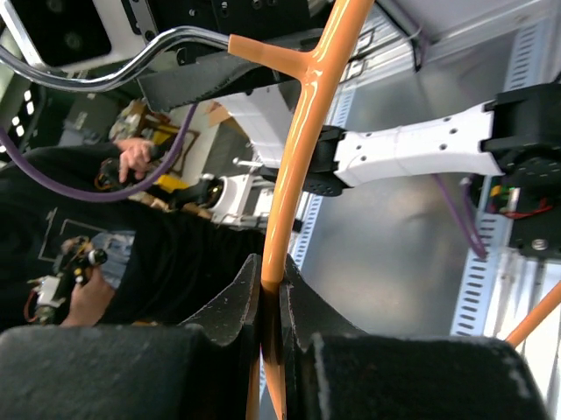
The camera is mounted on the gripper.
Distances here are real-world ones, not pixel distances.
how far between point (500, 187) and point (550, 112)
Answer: Straight line: 6.4 inches.
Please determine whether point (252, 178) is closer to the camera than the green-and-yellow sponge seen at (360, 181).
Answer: The camera can't see the green-and-yellow sponge from here.
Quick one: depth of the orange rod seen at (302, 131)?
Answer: Looks like 3.3 inches.
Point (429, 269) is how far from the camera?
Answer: Maybe 19.7 inches.
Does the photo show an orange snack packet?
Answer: No
